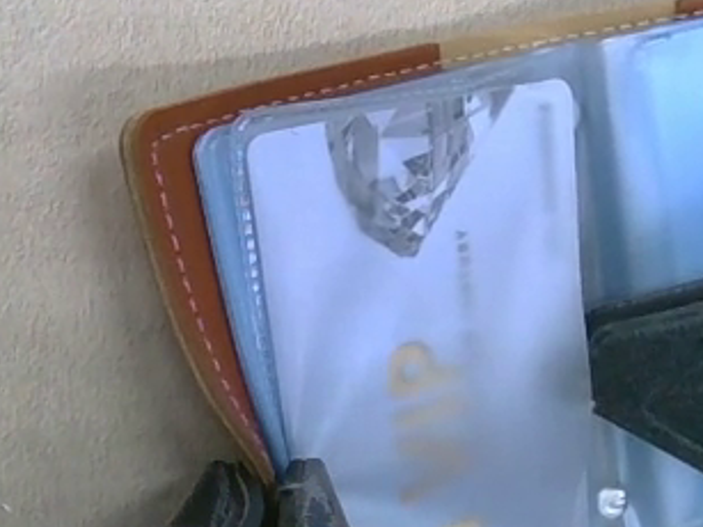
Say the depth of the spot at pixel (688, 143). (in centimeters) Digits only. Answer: 16.2
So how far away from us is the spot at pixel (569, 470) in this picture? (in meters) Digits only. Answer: 0.166
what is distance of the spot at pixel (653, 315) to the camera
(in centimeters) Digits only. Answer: 15.7
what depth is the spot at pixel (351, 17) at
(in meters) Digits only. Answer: 0.158
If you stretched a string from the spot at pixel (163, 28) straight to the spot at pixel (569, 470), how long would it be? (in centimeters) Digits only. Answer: 9.7
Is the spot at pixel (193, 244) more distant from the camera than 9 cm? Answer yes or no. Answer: yes
